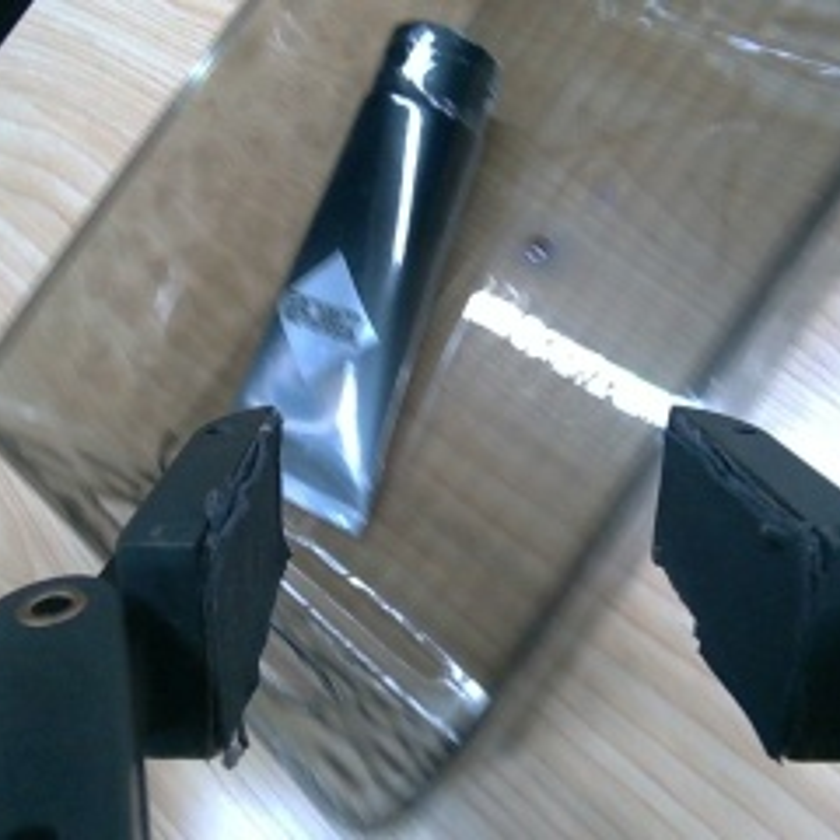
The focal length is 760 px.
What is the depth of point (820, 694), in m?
0.072
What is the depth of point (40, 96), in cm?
34.6
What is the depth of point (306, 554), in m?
0.233
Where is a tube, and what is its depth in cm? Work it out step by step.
Pixel: (372, 299)
Opposite edges: (301, 251), (432, 290)
Apparent size = sqrt((432 - 301)**2 + (290 - 251)**2) = 137 px
Physical size ~ 4.1 cm
Depth = focal length * physical size / apparent size = 760 * 4.1 / 137 = 22.7 cm
